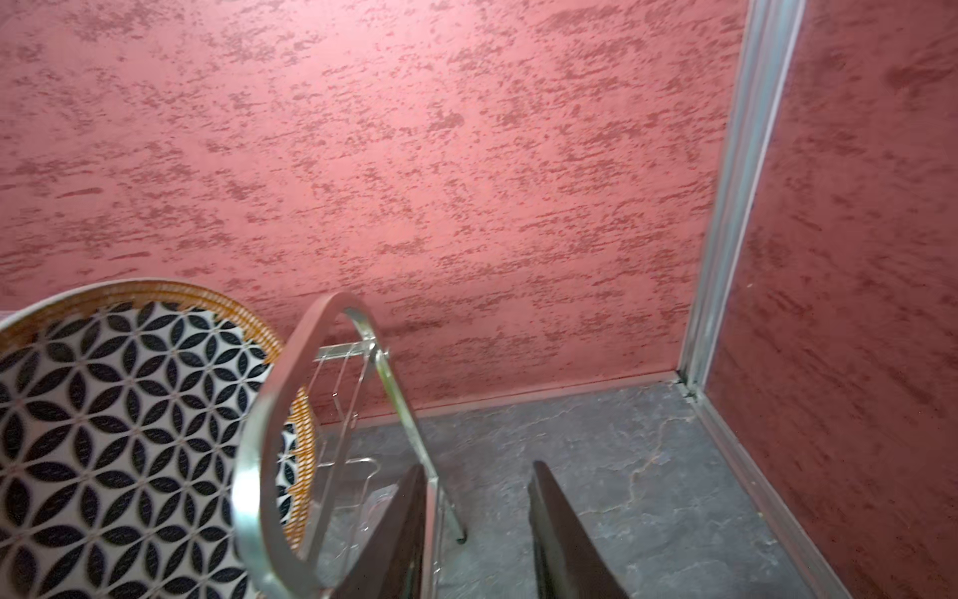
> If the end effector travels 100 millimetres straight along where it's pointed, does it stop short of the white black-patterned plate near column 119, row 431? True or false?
False.
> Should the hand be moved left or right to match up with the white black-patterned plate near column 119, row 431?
Left.
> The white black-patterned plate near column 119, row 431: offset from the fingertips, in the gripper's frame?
Left 190 millimetres, down 58 millimetres, forward 71 millimetres.
